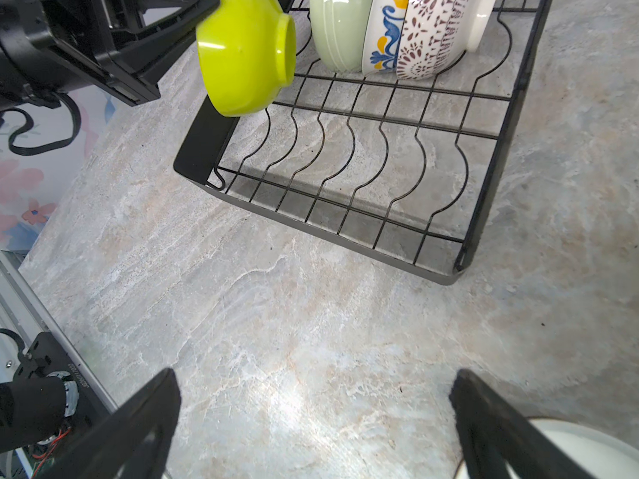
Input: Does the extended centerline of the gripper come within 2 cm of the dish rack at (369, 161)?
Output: no
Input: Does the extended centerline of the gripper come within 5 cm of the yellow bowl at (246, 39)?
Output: no
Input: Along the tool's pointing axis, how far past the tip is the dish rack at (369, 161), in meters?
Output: 0.237
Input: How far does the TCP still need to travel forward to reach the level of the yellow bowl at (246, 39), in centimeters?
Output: 18.9
